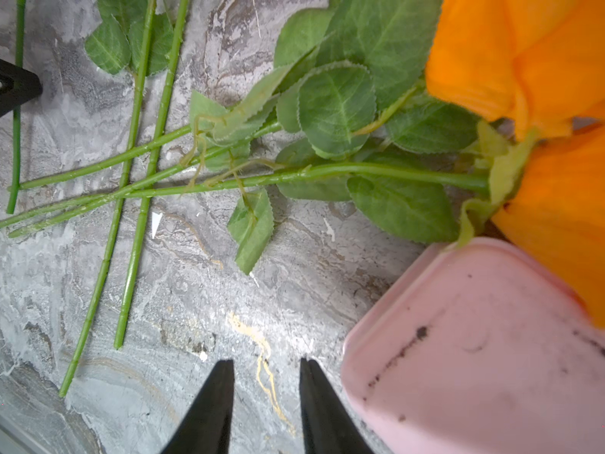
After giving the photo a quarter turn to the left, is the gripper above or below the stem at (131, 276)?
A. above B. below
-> A
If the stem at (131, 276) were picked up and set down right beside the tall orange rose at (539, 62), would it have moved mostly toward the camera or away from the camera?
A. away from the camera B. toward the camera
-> B
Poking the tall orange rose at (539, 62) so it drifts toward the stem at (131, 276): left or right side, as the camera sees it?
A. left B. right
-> B
